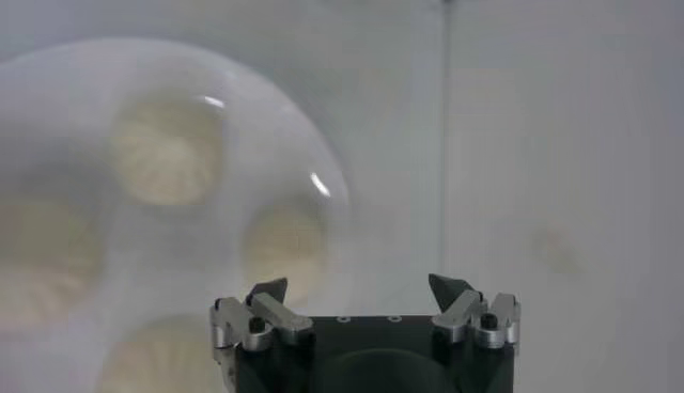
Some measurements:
Q1. Range to the plate @ (321, 182), in centimetres? A rough figure will do.
A1. 34 centimeters

Q2. Determine whether point (431, 179) is positioned at a distance of less than 90 centimeters from the camera.
A2. yep

